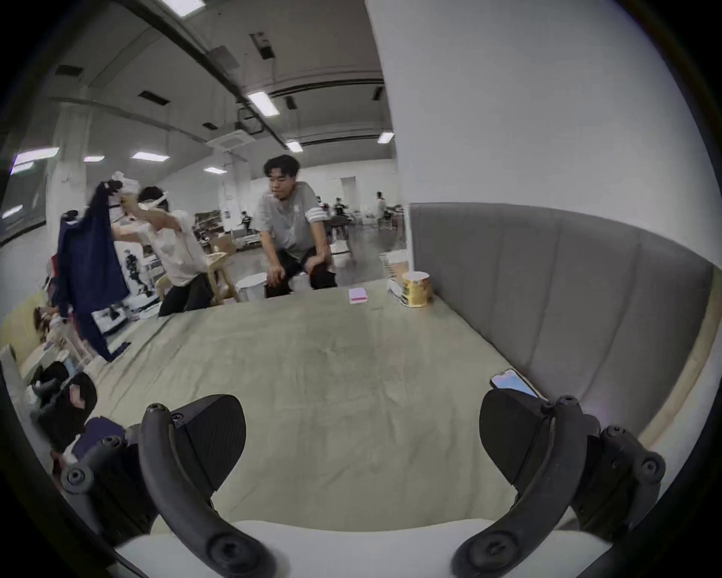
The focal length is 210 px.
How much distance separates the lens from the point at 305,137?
6.856 m

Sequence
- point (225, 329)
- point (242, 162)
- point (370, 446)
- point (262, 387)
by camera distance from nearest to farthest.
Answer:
point (370, 446)
point (262, 387)
point (225, 329)
point (242, 162)

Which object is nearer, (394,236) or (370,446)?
(370,446)

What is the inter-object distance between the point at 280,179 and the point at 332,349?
1037mm

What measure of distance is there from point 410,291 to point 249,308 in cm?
75.9

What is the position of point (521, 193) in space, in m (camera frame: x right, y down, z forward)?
(0.385, -0.230, 0.384)

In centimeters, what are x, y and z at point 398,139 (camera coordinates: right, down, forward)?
(25.1, -101.1, 119.6)

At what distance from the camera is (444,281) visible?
77.2 cm

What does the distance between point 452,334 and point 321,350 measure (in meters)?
0.397

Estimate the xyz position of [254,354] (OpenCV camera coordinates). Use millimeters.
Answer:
(-341, 205, 608)

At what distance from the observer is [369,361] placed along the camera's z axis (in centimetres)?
55.0

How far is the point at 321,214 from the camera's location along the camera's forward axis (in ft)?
4.172

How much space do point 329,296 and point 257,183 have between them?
8188 mm

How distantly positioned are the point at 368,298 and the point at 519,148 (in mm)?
766

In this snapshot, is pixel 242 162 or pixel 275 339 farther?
pixel 242 162

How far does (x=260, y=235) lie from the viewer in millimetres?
1283

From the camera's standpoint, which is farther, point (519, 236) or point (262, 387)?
point (262, 387)

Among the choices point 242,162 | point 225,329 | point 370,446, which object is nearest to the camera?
point 370,446

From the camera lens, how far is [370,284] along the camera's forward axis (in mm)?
1071

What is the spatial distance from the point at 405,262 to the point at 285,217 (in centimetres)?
201.9

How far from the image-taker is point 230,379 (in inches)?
19.76

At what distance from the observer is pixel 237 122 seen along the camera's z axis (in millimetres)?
3555

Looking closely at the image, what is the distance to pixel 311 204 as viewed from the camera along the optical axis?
1.267m
